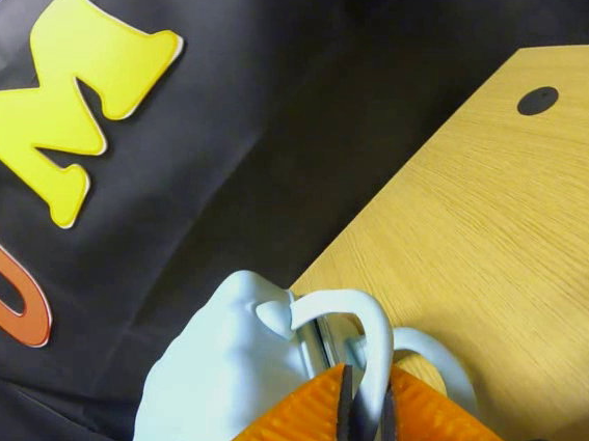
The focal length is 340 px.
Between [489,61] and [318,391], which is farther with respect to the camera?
[489,61]

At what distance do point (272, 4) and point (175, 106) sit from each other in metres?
0.190

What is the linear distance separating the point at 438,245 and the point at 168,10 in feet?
1.537

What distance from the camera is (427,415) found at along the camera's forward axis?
88 mm

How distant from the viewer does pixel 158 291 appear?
482 millimetres

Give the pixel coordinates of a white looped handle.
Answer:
(372, 339)

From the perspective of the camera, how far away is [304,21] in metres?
0.355

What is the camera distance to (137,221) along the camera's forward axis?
43.3cm

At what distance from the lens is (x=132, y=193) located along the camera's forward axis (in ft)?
1.369

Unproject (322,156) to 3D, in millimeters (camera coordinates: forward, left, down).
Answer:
(427, -35, -96)

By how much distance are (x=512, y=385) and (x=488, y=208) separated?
191 millimetres

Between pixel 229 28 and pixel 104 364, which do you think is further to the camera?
pixel 104 364

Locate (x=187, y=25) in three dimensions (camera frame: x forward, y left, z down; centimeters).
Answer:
(34.3, 15.3, -27.9)

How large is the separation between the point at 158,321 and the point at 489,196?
526 mm

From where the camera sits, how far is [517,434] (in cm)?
13.0

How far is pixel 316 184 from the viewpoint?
1.446ft

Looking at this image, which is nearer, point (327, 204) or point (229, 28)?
point (229, 28)

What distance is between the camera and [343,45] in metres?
0.371
